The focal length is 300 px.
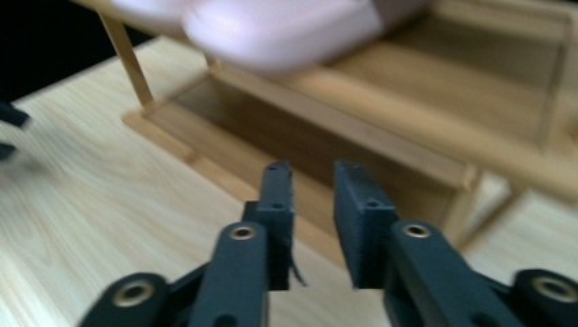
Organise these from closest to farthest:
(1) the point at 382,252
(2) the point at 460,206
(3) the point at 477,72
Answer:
(1) the point at 382,252, (3) the point at 477,72, (2) the point at 460,206

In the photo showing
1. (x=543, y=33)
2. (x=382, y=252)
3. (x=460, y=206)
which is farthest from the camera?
(x=460, y=206)

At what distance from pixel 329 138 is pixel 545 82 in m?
0.256

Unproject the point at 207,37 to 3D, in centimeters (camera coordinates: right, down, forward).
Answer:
(-5.1, -7.9, 18.6)

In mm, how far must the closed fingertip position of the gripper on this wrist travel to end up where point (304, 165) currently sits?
272

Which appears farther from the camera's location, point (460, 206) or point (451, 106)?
point (460, 206)

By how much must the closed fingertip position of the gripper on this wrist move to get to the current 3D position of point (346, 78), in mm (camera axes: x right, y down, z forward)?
(28, -61, 77)

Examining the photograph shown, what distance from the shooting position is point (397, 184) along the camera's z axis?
1.193ft

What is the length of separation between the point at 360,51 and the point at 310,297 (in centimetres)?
22.0

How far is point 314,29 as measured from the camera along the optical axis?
0.593 feet

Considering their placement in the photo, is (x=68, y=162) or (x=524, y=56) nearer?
(x=524, y=56)

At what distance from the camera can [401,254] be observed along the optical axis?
6.4 cm

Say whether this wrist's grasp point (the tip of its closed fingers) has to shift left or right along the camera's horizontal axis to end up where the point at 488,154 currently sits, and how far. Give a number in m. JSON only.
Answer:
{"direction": "right", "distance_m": 0.086}

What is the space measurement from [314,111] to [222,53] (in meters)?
0.283

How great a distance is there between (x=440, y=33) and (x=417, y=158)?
19.3cm

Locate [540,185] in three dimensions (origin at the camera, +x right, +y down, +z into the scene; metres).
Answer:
(0.112, 0.010, 0.131)

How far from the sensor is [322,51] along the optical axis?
0.188 metres

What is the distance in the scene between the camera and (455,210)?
0.337 metres

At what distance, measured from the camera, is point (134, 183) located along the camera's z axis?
1.212ft

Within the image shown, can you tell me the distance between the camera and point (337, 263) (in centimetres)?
29.8

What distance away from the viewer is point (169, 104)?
46.8 cm

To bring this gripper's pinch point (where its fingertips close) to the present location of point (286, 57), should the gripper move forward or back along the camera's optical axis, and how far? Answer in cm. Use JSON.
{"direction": "forward", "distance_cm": 6.7}

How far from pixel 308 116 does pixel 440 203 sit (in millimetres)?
216

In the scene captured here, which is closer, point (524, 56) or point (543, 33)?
point (524, 56)

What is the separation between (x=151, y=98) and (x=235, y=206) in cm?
24.2

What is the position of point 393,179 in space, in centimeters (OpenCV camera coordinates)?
(13.1, 2.0, 36.9)

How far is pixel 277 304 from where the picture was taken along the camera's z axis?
274mm
